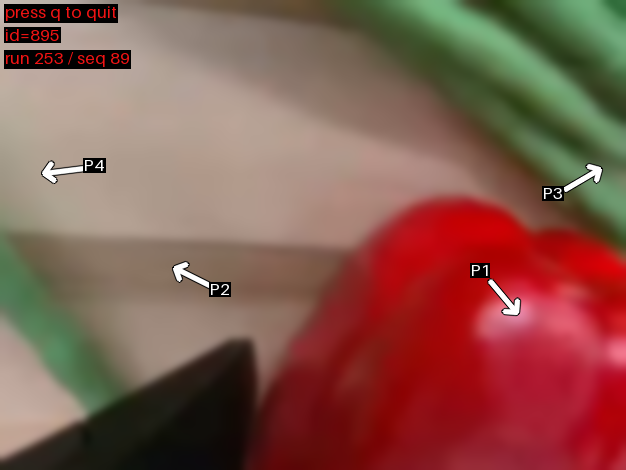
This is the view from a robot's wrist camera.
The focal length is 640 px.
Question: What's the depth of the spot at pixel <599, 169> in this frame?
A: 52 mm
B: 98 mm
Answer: B: 98 mm

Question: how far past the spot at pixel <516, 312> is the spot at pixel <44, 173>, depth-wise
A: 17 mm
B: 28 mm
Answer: B: 28 mm

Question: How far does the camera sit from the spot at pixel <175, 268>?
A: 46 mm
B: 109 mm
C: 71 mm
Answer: B: 109 mm

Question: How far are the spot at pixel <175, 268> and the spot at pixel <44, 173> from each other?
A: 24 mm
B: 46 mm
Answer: A: 24 mm

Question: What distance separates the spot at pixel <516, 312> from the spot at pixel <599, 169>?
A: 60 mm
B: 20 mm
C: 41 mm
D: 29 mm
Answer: C: 41 mm

